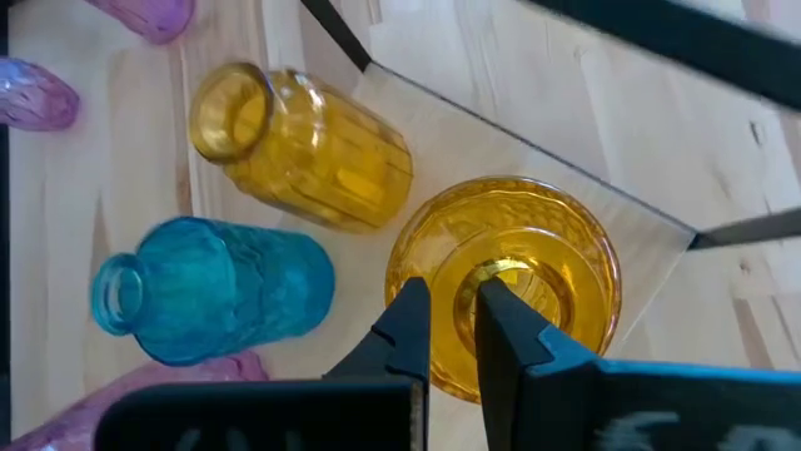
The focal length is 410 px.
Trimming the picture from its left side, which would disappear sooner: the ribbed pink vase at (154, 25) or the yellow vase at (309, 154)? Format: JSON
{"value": "the ribbed pink vase"}
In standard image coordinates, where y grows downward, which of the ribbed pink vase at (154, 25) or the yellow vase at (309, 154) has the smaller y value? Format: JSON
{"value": "the ribbed pink vase"}
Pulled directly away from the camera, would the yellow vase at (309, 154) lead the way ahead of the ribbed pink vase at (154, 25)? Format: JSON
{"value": "no"}
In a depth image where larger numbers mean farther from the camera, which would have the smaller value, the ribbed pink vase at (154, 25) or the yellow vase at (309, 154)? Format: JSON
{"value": "the yellow vase"}
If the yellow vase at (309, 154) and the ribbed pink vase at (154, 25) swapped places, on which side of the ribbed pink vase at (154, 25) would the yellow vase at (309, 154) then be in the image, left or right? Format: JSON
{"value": "left"}
